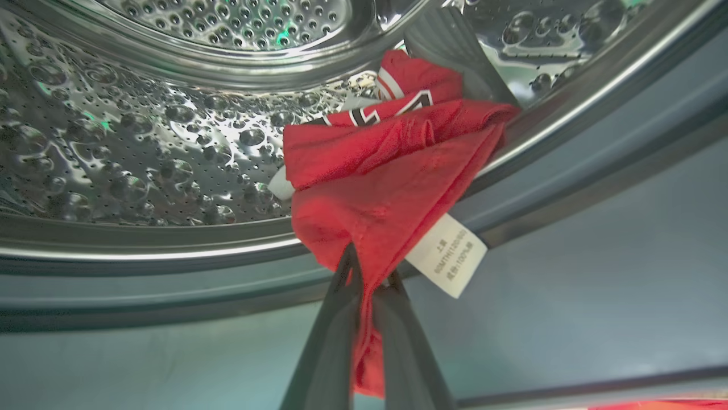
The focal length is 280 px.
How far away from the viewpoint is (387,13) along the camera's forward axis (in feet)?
0.91

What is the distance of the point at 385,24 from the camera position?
28.5cm
